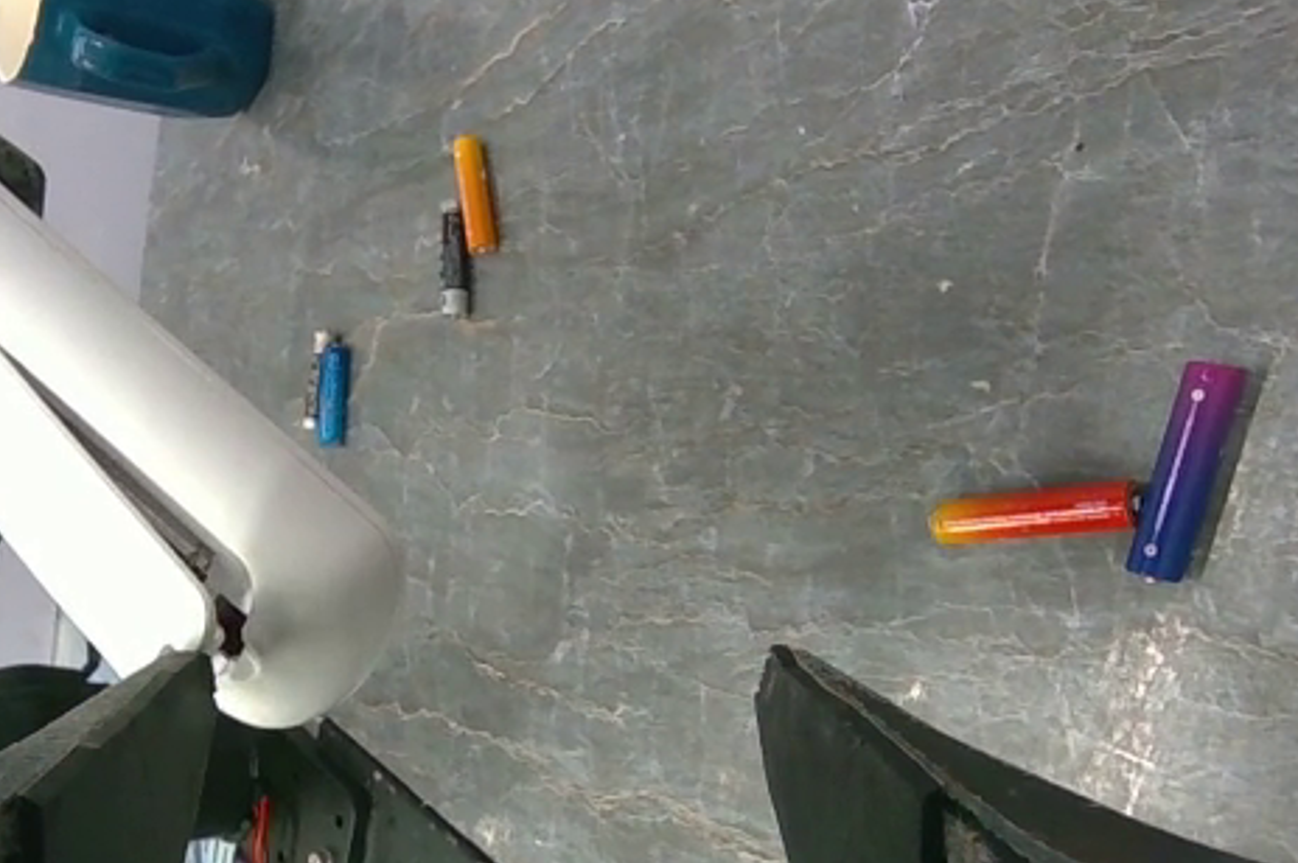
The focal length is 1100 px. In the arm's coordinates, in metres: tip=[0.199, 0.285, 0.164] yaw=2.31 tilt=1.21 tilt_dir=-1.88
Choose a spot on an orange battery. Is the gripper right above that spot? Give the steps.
Orange battery: pixel (472, 161)
Going straight down, the gripper lands at: (1021, 645)
Error right in the picture ≈ -0.183 m
Error up in the picture ≈ 0.168 m
Picture right, in the arm's axes = (cos(yaw), sin(yaw)) = (cos(2.31), sin(2.31)) = (-0.674, 0.739)
Picture up, in the arm's axes = (-sin(yaw), cos(yaw)) = (-0.739, -0.674)
Move = error right × picture right + error up × picture up = -0.183 × (-0.674, 0.739) + 0.168 × (-0.739, -0.674) = (-0.001, -0.248) m
Target = tip + move = (0.199, 0.285) + (-0.001, -0.248) = (0.198, 0.037) m
Length of the move = √((-0.001)² + (-0.248)²) = 0.248 m
Lined up (within 0.02 m)? 0.248 ≥ 0.02, so no
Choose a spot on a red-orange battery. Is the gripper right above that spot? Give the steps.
Red-orange battery: pixel (1100, 508)
Going straight down, the gripper lands at: (1021, 645)
Error right in the picture ≈ 0.022 m
Error up in the picture ≈ 0.029 m
Picture right, in the arm's axes = (cos(yaw), sin(yaw)) = (cos(2.31), sin(2.31)) = (-0.674, 0.739)
Picture up, in the arm's axes = (-sin(yaw), cos(yaw)) = (-0.739, -0.674)
Move = error right × picture right + error up × picture up = 0.022 × (-0.674, 0.739) + 0.029 × (-0.739, -0.674) = (-0.036, -0.003) m
Target = tip + move = (0.199, 0.285) + (-0.036, -0.003) = (0.163, 0.282) m
Length of the move = √((-0.036)² + (-0.003)²) = 0.036 m
Lined up (within 0.02 m)? 0.036 ≥ 0.02, so no
